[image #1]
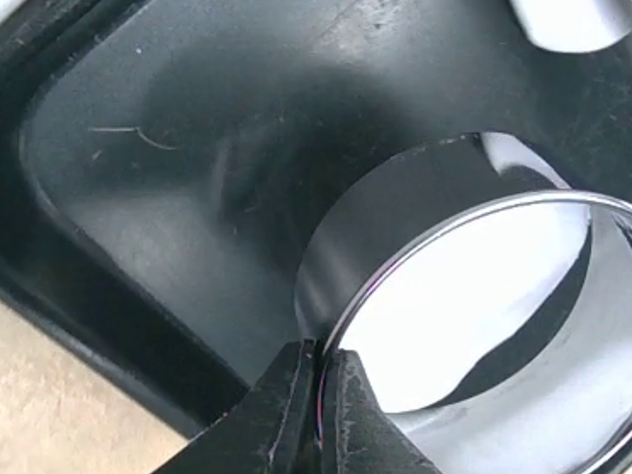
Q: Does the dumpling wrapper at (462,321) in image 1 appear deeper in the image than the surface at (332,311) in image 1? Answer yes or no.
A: yes
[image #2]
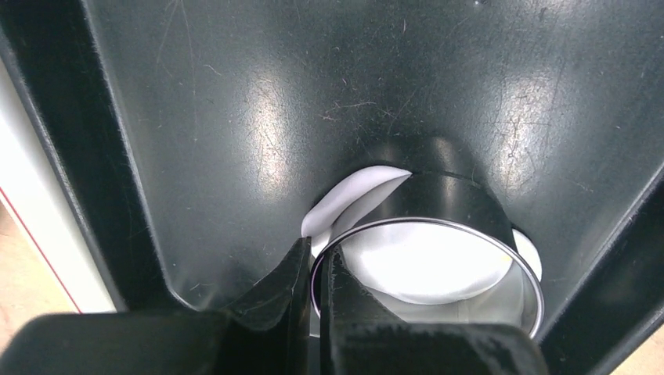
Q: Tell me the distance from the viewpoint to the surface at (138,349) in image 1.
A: about 0.177 metres
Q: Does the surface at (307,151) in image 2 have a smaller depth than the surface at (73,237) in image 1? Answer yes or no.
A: yes
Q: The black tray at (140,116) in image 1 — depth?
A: about 0.173 metres
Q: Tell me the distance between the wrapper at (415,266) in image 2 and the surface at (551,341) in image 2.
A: about 0.083 metres
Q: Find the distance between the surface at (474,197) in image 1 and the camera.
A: about 0.128 metres
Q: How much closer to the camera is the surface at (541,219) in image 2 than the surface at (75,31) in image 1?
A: 0.022 metres
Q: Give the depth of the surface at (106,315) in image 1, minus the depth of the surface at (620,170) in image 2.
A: 0.056 metres
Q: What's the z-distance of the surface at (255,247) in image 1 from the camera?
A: about 0.197 metres
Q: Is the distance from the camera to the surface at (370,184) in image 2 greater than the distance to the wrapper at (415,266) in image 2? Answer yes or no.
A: no
